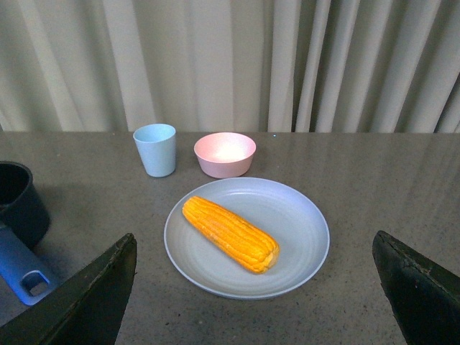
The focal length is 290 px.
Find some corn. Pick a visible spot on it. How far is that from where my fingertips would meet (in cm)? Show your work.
Where the fingertips would meet: pixel (252, 240), depth ≈ 10.0 cm
Corn: pixel (249, 246), depth ≈ 35.0 cm
Ahead = object depth − fingertip depth = 35.0 − 10.0 = 25.0 cm
Right of the fingertips ≈ 1.6 cm
Down from the fingertips ≈ 6.3 cm
Straight-line distance = √(ahead² + right² + down²) = √(25.0² + 1.6² + 6.3²) = 25.8 cm
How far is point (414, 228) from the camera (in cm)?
43.7
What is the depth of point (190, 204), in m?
0.425
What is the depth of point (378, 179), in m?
0.551
